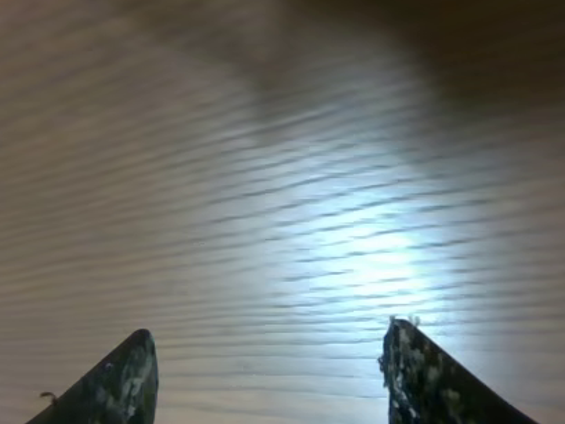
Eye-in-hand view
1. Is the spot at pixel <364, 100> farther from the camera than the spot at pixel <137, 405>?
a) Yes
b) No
a) Yes
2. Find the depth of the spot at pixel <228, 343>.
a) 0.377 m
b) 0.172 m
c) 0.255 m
b) 0.172 m
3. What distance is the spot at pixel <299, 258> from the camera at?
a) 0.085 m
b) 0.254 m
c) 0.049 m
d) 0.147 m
d) 0.147 m
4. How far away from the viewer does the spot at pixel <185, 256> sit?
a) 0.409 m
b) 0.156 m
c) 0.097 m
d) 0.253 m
b) 0.156 m
